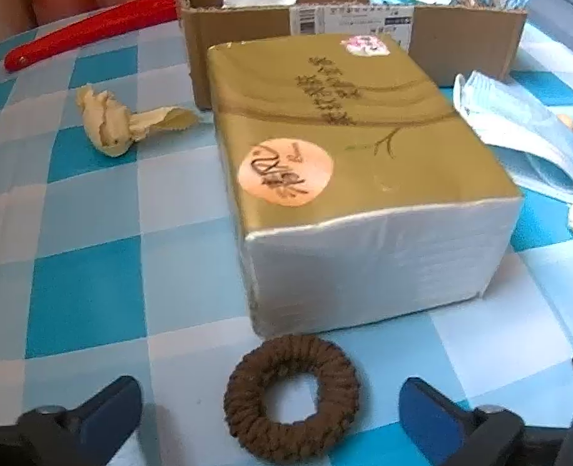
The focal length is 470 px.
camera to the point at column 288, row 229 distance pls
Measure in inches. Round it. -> 5 inches
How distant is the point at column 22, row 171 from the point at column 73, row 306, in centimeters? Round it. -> 12 centimeters
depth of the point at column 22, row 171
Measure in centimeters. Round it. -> 25 centimeters
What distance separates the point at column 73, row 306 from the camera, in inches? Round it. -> 7 inches
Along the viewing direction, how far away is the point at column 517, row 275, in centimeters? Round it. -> 19 centimeters
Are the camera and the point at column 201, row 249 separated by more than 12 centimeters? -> yes
